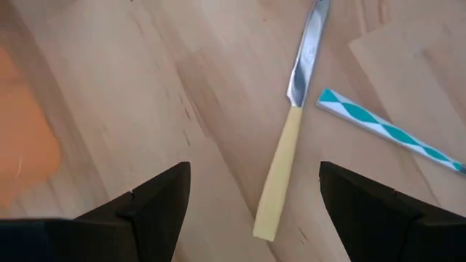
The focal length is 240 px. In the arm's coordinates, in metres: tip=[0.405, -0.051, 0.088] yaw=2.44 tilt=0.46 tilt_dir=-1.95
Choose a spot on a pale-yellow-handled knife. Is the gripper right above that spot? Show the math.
Pale-yellow-handled knife: at (274, 193)
Spot straight below the gripper: (264, 165)
Gap right in the picture ≈ 0.008 m
Gap up in the picture ≈ -0.023 m
Picture right, in the arm's axes = (cos(yaw), sin(yaw)) = (cos(2.44), sin(2.44)) = (-0.764, 0.645)
Picture up, in the arm's axes = (-sin(yaw), cos(yaw)) = (-0.645, -0.764)
Move = gap right × picture right + gap up × picture up = 0.008 × (-0.764, 0.645) + (-0.023) × (-0.645, -0.764) = (0.009, 0.023) m
Goal = tip + move = (0.405, -0.051) + (0.009, 0.023) = (0.414, -0.028) m
Length of the move = √(0.009² + 0.023²) = 0.025 m
Lined up (within 0.02 m)? 0.025 ≥ 0.02, so no
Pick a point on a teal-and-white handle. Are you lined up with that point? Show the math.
Teal-and-white handle: at (332, 101)
Spot straight below the gripper: (264, 165)
Gap right in the picture ≈ 0.055 m
Gap up in the picture ≈ 0.051 m
Picture right, in the arm's axes = (cos(yaw), sin(yaw)) = (cos(2.44), sin(2.44)) = (-0.764, 0.645)
Picture up, in the arm's axes = (-sin(yaw), cos(yaw)) = (-0.645, -0.764)
Move = gap right × picture right + gap up × picture up = 0.055 × (-0.764, 0.645) + 0.051 × (-0.645, -0.764) = (-0.075, -0.003) m
Goal = tip + move = (0.405, -0.051) + (-0.075, -0.003) = (0.330, -0.054) m
Length of the move = √((-0.075)² + (-0.003)²) = 0.075 m
Lined up (within 0.02 m)? 0.075 ≥ 0.02, so no
